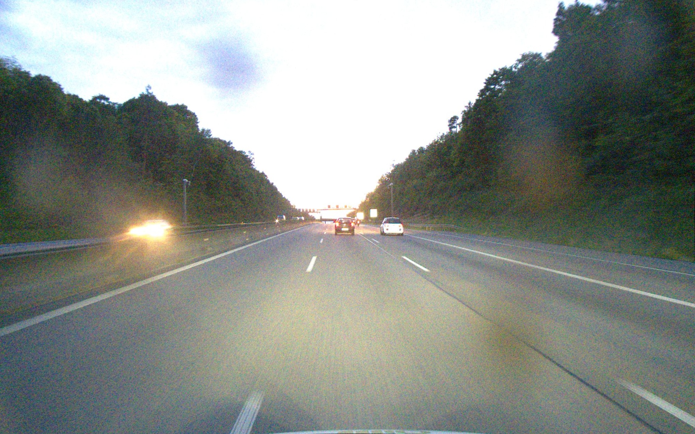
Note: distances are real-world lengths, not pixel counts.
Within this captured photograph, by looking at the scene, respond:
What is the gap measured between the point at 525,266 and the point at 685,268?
484 cm

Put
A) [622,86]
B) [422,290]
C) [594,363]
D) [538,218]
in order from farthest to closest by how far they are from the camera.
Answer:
[622,86], [538,218], [422,290], [594,363]

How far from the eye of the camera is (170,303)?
10163 millimetres

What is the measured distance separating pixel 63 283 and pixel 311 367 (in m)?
6.99

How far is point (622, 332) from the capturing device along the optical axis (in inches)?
313

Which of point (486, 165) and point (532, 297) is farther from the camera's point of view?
point (486, 165)

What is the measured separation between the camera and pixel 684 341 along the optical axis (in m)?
7.28

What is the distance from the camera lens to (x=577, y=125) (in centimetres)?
5303

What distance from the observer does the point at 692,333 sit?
25.6 feet

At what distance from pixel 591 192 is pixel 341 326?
35.7 meters

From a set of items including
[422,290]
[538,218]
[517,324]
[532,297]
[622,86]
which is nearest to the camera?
[517,324]

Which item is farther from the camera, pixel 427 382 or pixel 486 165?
pixel 486 165

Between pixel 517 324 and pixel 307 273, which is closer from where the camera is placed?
pixel 517 324

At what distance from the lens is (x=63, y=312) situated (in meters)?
9.10

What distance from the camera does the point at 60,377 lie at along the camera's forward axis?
548 cm

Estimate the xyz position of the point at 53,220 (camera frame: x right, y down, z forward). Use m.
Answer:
(-35.87, 0.77, 69.95)

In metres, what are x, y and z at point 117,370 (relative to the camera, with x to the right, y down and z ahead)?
(-2.33, 1.48, 5.77)

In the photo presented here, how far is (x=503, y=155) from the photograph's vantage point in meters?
76.5

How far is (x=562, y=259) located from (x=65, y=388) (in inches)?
778

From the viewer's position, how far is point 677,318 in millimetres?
8913

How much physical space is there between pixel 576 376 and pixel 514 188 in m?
63.3

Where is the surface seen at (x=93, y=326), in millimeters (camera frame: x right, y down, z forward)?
(-3587, 1480, 8068)

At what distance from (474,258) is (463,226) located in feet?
134
